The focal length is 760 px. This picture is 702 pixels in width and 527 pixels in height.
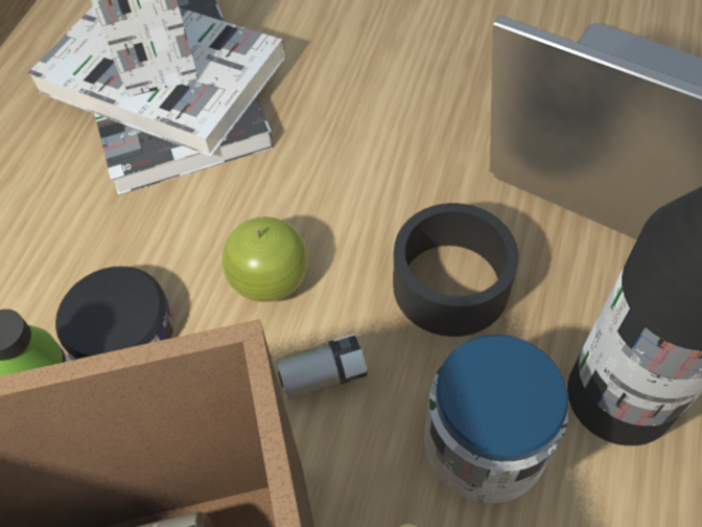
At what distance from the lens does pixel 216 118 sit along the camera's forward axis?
2.148ft

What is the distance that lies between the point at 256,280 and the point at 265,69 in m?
0.239

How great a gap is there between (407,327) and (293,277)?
9.8 cm

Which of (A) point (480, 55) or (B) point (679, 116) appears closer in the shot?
(B) point (679, 116)

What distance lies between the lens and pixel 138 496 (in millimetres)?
479

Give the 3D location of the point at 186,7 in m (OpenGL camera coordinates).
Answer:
(-0.169, 0.263, -0.773)

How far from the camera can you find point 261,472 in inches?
19.47

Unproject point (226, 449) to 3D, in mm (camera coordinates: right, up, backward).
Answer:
(-74, -110, -447)

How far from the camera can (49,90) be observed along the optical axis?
705 mm

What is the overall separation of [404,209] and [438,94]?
0.460ft

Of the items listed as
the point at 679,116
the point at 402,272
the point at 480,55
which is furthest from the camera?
the point at 480,55

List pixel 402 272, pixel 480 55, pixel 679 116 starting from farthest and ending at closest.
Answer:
pixel 480 55 > pixel 402 272 > pixel 679 116

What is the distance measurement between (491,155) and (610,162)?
0.112m

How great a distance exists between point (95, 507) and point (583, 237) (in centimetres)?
42.5

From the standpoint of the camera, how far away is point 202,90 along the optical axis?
0.674 m

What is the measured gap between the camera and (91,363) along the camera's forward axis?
339 millimetres

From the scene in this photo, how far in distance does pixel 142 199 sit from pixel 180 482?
0.939ft

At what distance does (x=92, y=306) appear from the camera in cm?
57.0

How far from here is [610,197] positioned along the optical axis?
0.588m

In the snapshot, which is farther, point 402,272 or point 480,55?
point 480,55

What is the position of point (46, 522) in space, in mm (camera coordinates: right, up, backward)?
(-196, -167, -480)

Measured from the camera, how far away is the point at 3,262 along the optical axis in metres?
0.637
